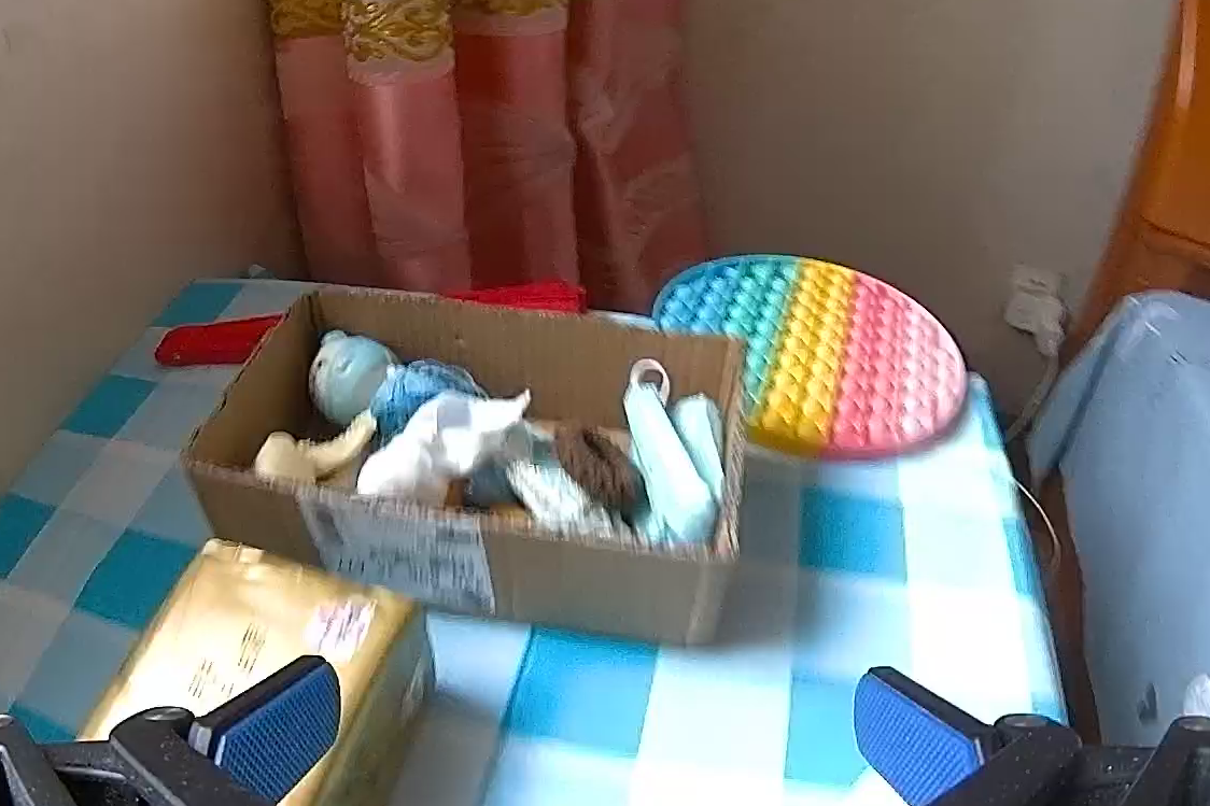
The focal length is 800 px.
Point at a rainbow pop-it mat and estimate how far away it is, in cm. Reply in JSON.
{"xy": [833, 359], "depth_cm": 45.8}
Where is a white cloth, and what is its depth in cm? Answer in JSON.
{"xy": [446, 435], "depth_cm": 33.3}
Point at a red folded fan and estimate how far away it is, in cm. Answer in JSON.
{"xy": [214, 340], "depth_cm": 45.7}
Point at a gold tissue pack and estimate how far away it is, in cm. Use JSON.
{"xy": [252, 650], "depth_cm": 24.4}
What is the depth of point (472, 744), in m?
0.29
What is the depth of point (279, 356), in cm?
36.6
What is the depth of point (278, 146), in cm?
60.2
